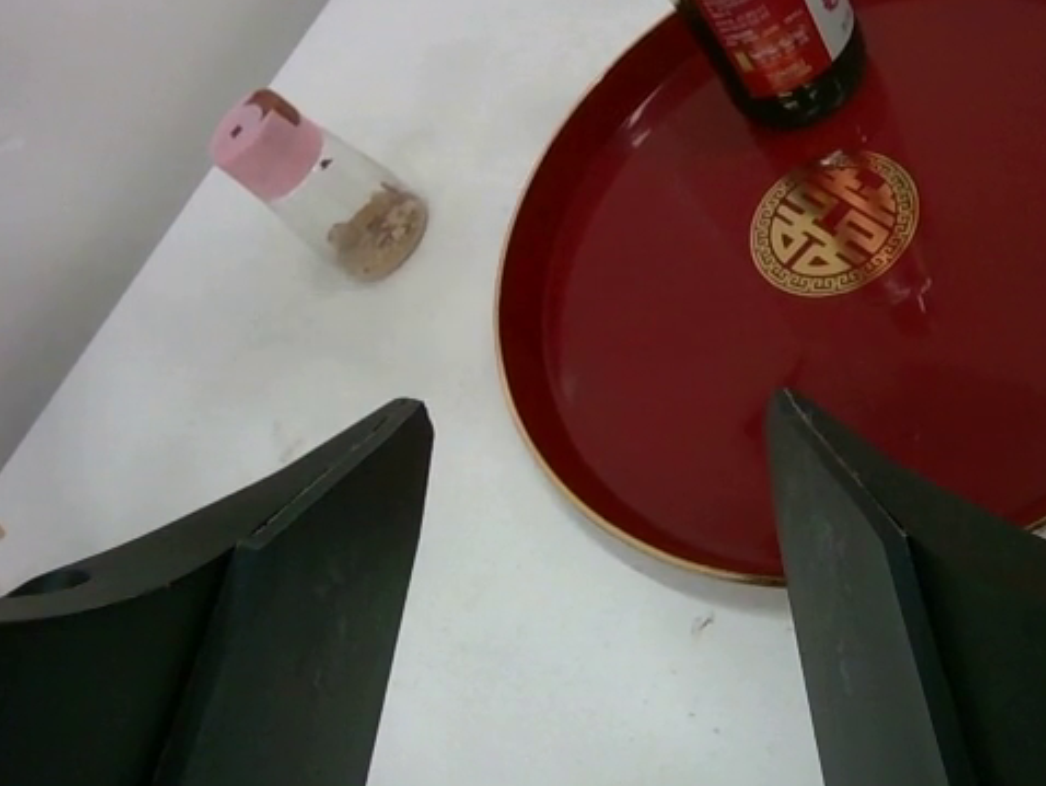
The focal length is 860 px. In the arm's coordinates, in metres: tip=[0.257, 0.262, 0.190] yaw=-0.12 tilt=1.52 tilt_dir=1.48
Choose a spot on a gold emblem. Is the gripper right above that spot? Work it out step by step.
Gold emblem: pixel (832, 226)
Going straight down, the gripper lands at: (873, 641)
Error right in the image ≈ 0.015 m (measured in the arm's xy plane; from this camera angle, the point appears left of the landing spot)
Error up in the image ≈ 0.158 m
Image right, in the arm's axes = (cos(yaw), sin(yaw)) = (cos(-0.12), sin(-0.12)) = (0.993, -0.120)
Image up, in the arm's axes = (-sin(yaw), cos(yaw)) = (0.120, 0.993)
Move = error right · image right + error up · image up = 0.015 · (0.993, -0.120) + 0.158 · (0.120, 0.993) = (0.034, 0.155) m
Goal = tip + move = (0.257, 0.262) + (0.034, 0.155) = (0.291, 0.417) m
Length of the move = √(0.034² + 0.155²) = 0.159 m
Lined up (within 0.02 m)? 0.159 ≥ 0.02, so no
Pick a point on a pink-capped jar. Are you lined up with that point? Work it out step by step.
Pink-capped jar: pixel (355, 215)
Going straight down, the gripper lands at: (873, 641)
Error right in the image ≈ -0.223 m
Error up in the image ≈ 0.241 m
Image right, in the arm's axes = (cos(yaw), sin(yaw)) = (cos(-0.12), sin(-0.12)) = (0.993, -0.120)
Image up, in the arm's axes = (-sin(yaw), cos(yaw)) = (0.120, 0.993)
Move = error right · image right + error up · image up = -0.223 · (0.993, -0.120) + 0.241 · (0.120, 0.993) = (-0.193, 0.266) m
Goal = tip + move = (0.257, 0.262) + (-0.193, 0.266) = (0.064, 0.528) m
Length of the move = √((-0.193)² + 0.266²) = 0.329 m
Lined up (within 0.02 m)? 0.329 ≥ 0.02, so no
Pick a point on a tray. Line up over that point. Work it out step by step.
Tray: pixel (1012, 266)
Going straight down, the gripper lands at: (873, 641)
Error right in the image ≈ 0.073 m
Error up in the image ≈ 0.115 m
Image right, in the arm's axes = (cos(yaw), sin(yaw)) = (cos(-0.12), sin(-0.12)) = (0.993, -0.120)
Image up, in the arm's axes = (-sin(yaw), cos(yaw)) = (0.120, 0.993)
Move = error right · image right + error up · image up = 0.073 · (0.993, -0.120) + 0.115 · (0.120, 0.993) = (0.086, 0.105) m
Goal = tip + move = (0.257, 0.262) + (0.086, 0.105) = (0.343, 0.367) m
Length of the move = √(0.086² + 0.105²) = 0.136 m
Already lined up (within 0.02 m)? 0.136 ≥ 0.02, so no
